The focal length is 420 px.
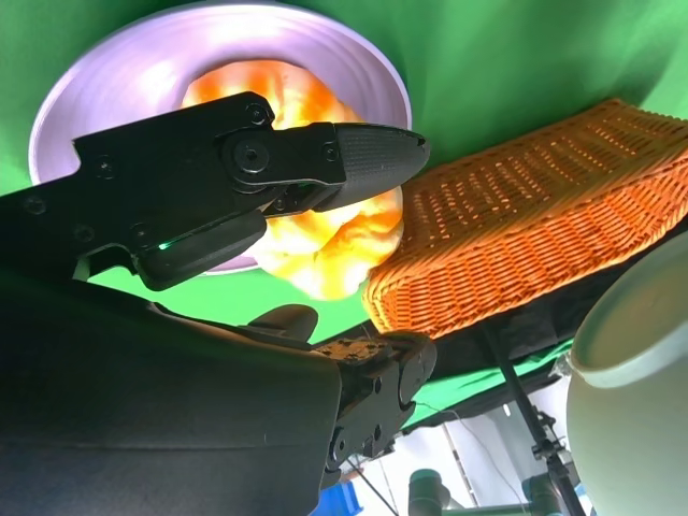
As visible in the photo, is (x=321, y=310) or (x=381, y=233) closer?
(x=381, y=233)

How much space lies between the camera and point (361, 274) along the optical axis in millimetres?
276

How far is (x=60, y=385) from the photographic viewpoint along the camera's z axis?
51 mm

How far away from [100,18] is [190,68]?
0.119 ft

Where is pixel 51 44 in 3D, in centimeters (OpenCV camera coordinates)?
(-11.9, -8.5, 16.4)

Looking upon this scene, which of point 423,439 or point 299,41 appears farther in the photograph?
point 423,439

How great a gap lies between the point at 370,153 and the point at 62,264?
0.063 meters

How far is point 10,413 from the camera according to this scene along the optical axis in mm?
47

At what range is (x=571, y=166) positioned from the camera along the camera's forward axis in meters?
0.290

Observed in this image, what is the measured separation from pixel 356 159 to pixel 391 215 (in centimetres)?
17.8

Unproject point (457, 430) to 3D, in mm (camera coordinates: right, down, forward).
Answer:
(482, 782, 1870)

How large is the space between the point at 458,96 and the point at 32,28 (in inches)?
8.71

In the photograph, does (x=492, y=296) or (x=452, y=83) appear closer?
(x=452, y=83)

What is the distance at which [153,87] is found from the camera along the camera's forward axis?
7.31 inches

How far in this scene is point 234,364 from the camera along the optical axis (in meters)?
0.066

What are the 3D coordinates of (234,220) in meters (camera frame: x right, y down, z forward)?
(-0.022, -0.007, 0.078)

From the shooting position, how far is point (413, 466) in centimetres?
186.7

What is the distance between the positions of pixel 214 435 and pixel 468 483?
79.76 inches

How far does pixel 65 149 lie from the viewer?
0.187m

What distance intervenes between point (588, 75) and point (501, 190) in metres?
0.105

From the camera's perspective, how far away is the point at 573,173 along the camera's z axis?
283mm

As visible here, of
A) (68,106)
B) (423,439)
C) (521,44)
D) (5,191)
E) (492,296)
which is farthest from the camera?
(423,439)

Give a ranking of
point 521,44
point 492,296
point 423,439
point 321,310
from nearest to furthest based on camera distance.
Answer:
point 521,44 < point 492,296 < point 321,310 < point 423,439
